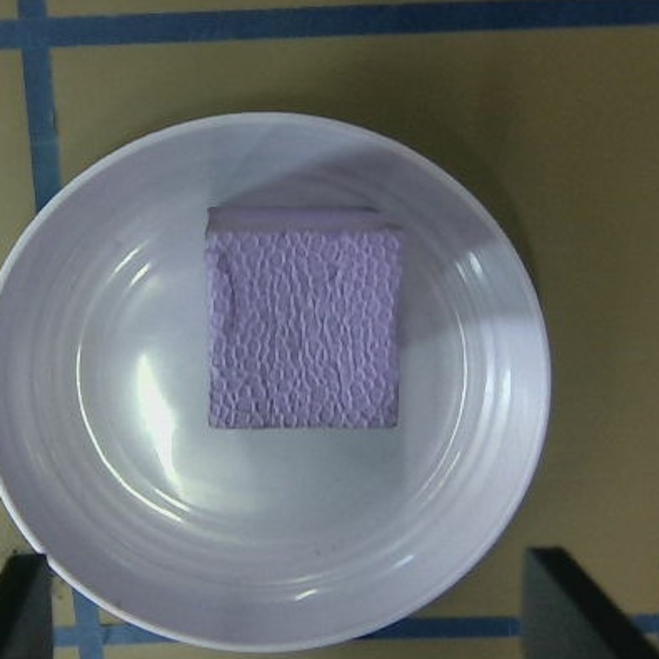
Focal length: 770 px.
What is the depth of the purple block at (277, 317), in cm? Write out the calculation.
True size ≈ 5.2 cm
Opposite edges: (211, 317), (396, 317)
Size in the image = 396 − 211 = 185 px
Depth = focal length × true size ÷ size in the image = 770 × 5.2 ÷ 185 = 21.6 cm
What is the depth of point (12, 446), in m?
0.278
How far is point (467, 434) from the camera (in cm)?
28.5
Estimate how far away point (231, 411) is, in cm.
22.5
